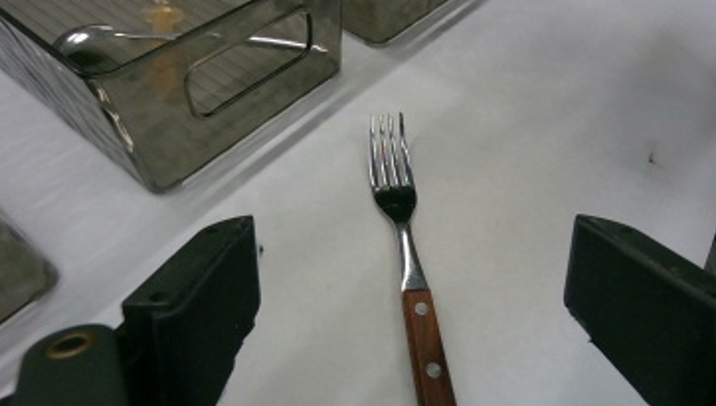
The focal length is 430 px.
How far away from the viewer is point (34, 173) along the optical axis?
239 millimetres

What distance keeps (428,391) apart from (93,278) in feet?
0.520

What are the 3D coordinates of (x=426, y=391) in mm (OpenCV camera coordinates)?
(27, 74, 166)

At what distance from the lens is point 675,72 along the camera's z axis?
31.3 centimetres

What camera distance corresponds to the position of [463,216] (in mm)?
228

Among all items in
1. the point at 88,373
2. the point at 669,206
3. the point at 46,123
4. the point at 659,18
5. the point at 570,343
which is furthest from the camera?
the point at 659,18

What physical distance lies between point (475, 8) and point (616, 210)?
0.212 metres

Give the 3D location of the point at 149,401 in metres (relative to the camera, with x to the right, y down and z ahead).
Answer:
(-0.033, 0.031, 0.068)

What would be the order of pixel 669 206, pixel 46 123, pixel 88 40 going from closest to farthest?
pixel 669 206 < pixel 46 123 < pixel 88 40

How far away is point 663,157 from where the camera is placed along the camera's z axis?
0.260 metres

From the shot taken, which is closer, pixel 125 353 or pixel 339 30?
pixel 125 353

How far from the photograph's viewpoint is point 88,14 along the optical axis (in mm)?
326

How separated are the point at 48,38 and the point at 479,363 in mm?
345

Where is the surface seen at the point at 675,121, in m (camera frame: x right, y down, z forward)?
(0.216, -0.055, 0.280)

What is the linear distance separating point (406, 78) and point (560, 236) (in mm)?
149

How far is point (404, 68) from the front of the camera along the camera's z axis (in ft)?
0.999

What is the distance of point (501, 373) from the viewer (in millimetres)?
179

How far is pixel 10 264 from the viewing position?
0.575ft

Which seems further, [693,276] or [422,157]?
[422,157]

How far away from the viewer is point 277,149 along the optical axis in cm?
25.4

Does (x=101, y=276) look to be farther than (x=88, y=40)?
No

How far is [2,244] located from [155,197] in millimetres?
71

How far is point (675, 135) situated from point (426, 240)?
194mm
